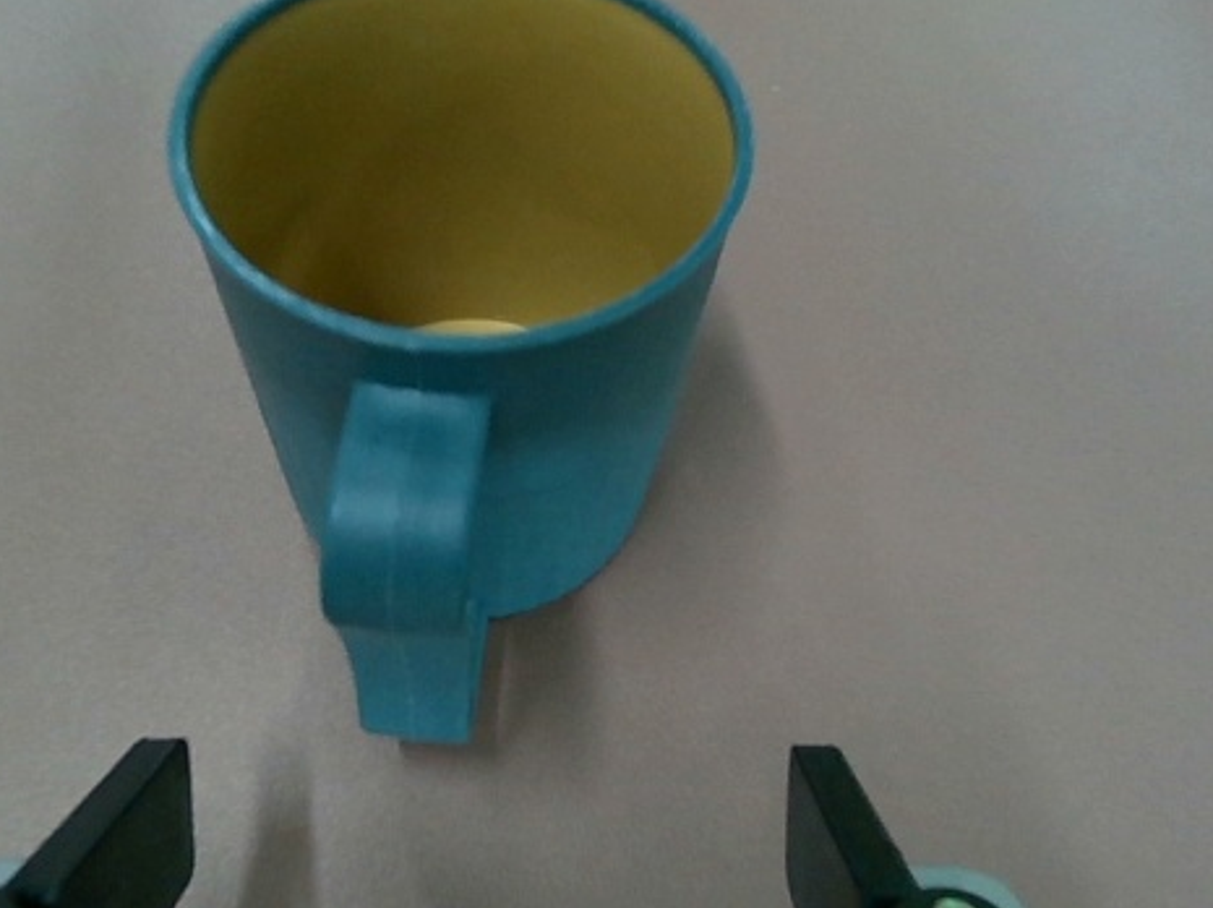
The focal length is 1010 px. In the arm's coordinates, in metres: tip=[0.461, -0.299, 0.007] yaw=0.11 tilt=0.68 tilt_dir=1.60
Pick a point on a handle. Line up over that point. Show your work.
Handle: at (397, 583)
Spot straight below the gripper: (495, 783)
Gap right in the picture ~ -0.010 m
Gap up in the picture ~ 0.006 m
Picture right, in the arm's axes = (cos(yaw), sin(yaw)) = (cos(0.11), sin(0.11)) = (0.994, 0.110)
Picture up, in the arm's axes = (-sin(yaw), cos(yaw)) = (-0.110, 0.994)
Move = gap right * picture right + gap up * picture up = -0.010 * (0.994, 0.110) + 0.006 * (-0.110, 0.994) = (-0.011, 0.005) m
Goal = tip + move = (0.461, -0.299) + (-0.011, 0.005) = (0.450, -0.294) m
Distance to move = sqrt((-0.011)**2 + 0.005**2) = 0.012 m
Lined up before moving (within 0.02 m)? 0.012 < 0.02, so yes
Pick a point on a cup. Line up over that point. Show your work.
Cup: at (460, 165)
Spot straight below the gripper: (495, 783)
Gap right in the picture ~ -0.008 m
Gap up in the picture ~ 0.104 m
Picture right, in the arm's axes = (cos(yaw), sin(yaw)) = (cos(0.11), sin(0.11)) = (0.994, 0.110)
Picture up, in the arm's axes = (-sin(yaw), cos(yaw)) = (-0.110, 0.994)
Move = gap right * picture right + gap up * picture up = -0.008 * (0.994, 0.110) + 0.104 * (-0.110, 0.994) = (-0.019, 0.102) m
Goal = tip + move = (0.461, -0.299) + (-0.019, 0.102) = (0.442, -0.197) m
Distance to move = sqrt((-0.019)**2 + 0.102**2) = 0.104 m
Lined up before moving (within 0.02 m)? 0.104 >= 0.02, so no
